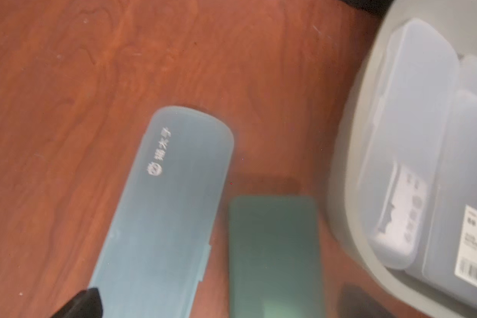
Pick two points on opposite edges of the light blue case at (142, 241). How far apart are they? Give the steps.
Physical span ≈ 7.7 cm
Opposite edges: (108, 231), (207, 260)
Span in pixels = √((207 - 108)² + (260 - 231)²) = 103 px
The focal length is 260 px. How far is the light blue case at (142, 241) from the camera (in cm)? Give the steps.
Distance from the camera = focal length × physical span / span in pixels = 260 × 7.7 / 103 = 19.4 cm
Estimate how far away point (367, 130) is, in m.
0.216
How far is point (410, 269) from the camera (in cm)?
20.6
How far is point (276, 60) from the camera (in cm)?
26.4
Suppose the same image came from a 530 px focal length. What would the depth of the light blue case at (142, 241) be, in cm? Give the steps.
Distance from the camera = focal length × physical span / span in pixels = 530 × 7.7 / 103 = 39.6 cm
